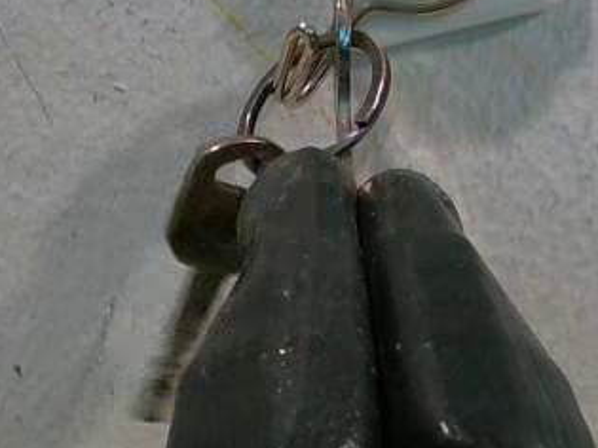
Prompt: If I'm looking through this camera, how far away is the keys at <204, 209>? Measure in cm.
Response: 13.9 cm

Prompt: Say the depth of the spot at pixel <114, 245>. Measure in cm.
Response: 14.8 cm

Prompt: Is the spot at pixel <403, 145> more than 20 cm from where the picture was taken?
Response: no

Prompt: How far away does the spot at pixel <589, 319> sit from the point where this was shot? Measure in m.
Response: 0.118 m

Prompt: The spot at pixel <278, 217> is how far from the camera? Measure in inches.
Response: 3.3 in

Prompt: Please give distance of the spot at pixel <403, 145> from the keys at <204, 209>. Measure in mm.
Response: 39 mm

